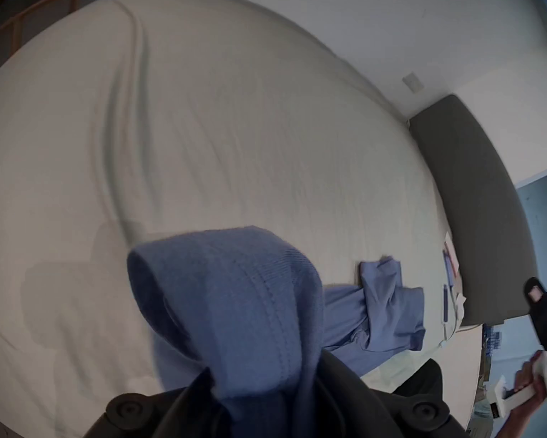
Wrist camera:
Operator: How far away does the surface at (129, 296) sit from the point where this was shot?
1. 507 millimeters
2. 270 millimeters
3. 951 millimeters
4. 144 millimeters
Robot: 4
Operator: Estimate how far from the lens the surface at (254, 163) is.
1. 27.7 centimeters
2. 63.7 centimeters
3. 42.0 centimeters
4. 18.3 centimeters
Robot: 1
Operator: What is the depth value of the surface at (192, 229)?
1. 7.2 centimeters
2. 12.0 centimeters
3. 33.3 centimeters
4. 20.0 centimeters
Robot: 4
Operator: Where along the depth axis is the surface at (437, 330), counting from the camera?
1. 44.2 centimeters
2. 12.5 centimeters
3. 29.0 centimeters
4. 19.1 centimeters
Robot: 1
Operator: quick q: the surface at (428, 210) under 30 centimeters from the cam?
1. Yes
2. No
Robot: 2
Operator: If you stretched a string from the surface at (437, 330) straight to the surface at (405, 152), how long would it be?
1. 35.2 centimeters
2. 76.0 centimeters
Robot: 2
